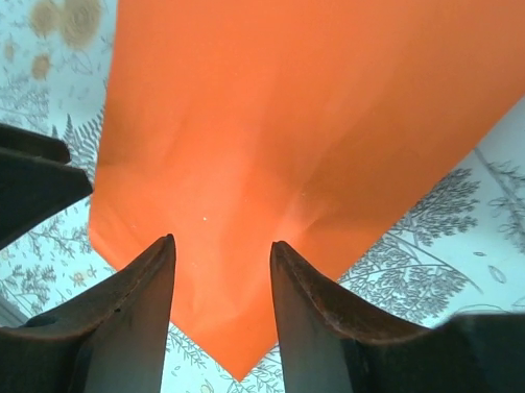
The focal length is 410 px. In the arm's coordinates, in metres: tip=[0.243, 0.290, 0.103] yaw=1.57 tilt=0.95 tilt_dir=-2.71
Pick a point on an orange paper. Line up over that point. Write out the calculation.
Orange paper: at (297, 89)
Going straight down, the gripper lands at: (286, 231)
Offset right in the image ≈ 0.009 m
Offset up in the image ≈ 0.066 m
Image right, in the arm's axes = (cos(yaw), sin(yaw)) = (cos(1.57), sin(1.57)) = (0.001, 1.000)
Image up, in the arm's axes = (-sin(yaw), cos(yaw)) = (-1.000, 0.001)
Move = offset right · image right + offset up · image up = 0.009 · (0.001, 1.000) + 0.066 · (-1.000, 0.001) = (-0.066, 0.009) m
New position = tip + move = (0.243, 0.290) + (-0.066, 0.009) = (0.177, 0.299) m
Distance to move = √((-0.066)² + 0.009²) = 0.067 m
Already lined up (within 0.02 m)? 0.067 ≥ 0.02, so no
